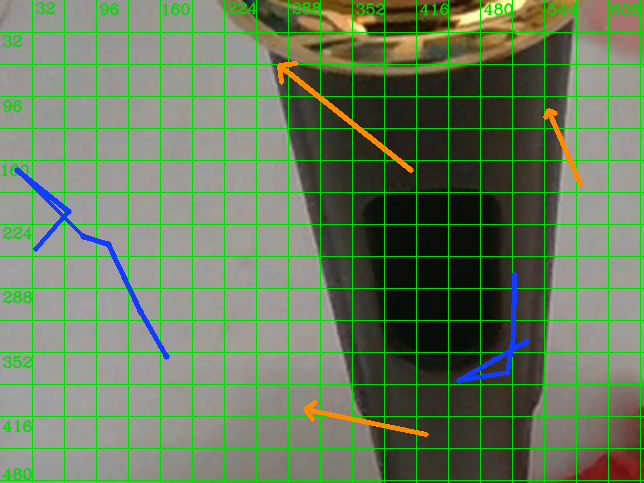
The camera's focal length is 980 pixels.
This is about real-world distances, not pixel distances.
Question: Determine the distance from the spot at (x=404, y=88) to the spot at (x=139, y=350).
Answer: 19.4 cm.

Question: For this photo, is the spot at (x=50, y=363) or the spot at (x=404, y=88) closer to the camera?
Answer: The spot at (x=404, y=88).

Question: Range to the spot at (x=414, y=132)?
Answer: 7.6 cm.

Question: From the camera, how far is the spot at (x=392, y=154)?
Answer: 7.8 cm.

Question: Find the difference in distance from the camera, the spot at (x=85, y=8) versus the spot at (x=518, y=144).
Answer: 17.6 cm.

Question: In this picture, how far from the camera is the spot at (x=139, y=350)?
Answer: 25.4 cm.

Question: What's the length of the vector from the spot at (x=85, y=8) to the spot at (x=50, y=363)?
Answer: 9.0 cm.

